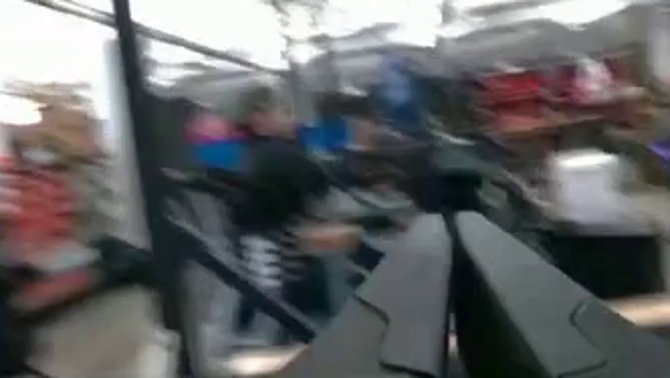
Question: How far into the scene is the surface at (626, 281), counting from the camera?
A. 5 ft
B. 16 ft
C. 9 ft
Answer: C

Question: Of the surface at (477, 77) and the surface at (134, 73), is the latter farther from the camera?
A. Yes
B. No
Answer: B

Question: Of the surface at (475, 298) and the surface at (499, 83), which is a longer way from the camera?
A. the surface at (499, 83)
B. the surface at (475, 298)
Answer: A

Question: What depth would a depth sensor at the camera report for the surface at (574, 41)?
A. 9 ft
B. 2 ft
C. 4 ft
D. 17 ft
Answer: D

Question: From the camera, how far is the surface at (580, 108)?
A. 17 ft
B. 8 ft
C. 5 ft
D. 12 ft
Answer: A

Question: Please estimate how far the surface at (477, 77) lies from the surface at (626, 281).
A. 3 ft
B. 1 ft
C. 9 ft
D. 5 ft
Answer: C

